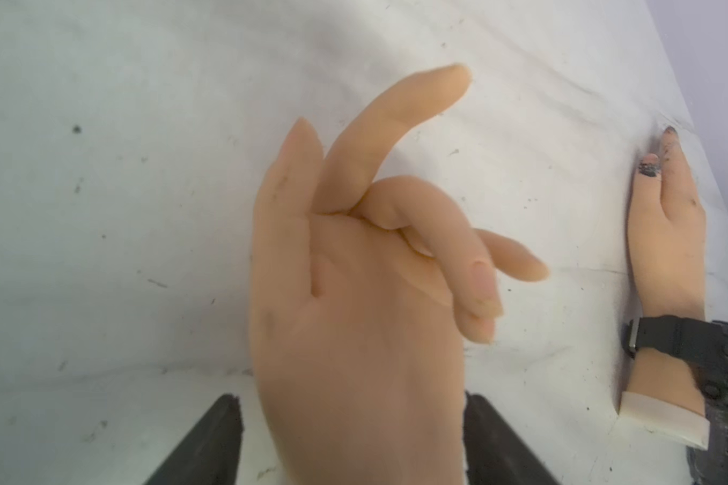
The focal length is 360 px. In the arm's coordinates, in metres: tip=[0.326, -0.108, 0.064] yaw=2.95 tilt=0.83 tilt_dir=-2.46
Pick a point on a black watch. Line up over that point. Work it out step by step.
Black watch: pixel (705, 344)
Spot straight below the gripper: (349, 412)
Offset right in the picture: about 0.278 m
Offset up in the picture: about -0.015 m, after correcting for the viewing angle (in raw pixels, the point is above the landing spot)
Picture right, in the arm's axes = (cos(yaw), sin(yaw)) = (cos(2.95), sin(2.95)) = (-0.982, 0.190)
Picture up, in the arm's axes = (-sin(yaw), cos(yaw)) = (-0.190, -0.982)
Move = offset right * picture right + offset up * picture up = 0.278 * (-0.982, 0.190) + (-0.015) * (-0.190, -0.982) = (-0.270, 0.068) m
New position = tip + move = (0.326, -0.108) + (-0.270, 0.068) = (0.056, -0.040) m
Distance to move = sqrt((-0.270)^2 + 0.068^2) = 0.278 m
Lined up before the move (within 0.02 m)? 0.278 >= 0.02, so no
